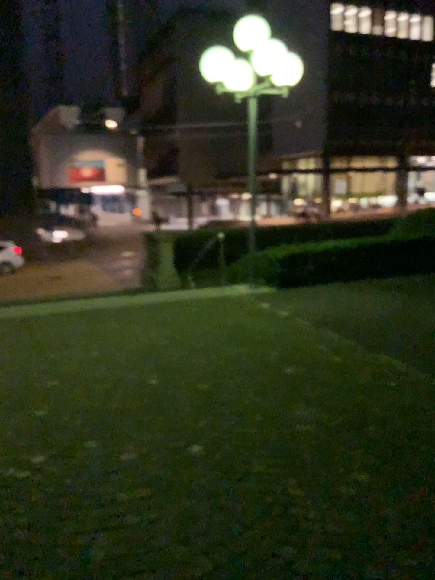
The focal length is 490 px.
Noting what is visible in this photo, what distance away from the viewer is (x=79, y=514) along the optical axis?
244 cm

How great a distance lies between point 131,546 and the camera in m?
2.21

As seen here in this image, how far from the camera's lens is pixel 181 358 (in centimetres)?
484

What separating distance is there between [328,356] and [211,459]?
7.05 ft

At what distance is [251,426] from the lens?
131 inches

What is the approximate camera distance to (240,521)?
92.8 inches

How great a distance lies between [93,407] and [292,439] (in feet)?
5.01

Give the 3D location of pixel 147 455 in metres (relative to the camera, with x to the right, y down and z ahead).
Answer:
(-0.42, 1.05, 3.00)

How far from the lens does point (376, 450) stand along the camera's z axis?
2967 mm

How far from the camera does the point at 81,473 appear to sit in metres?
2.81

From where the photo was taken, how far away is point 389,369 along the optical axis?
433cm

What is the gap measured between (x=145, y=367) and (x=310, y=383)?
60.7 inches

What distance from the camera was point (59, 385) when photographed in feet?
13.7

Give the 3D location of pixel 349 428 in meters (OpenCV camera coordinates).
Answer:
(0.88, 0.96, 3.26)

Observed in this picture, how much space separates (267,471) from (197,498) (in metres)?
0.45

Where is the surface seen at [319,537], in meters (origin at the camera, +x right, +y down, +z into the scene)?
(0.47, 1.15, 2.24)

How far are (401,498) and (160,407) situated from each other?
180 cm
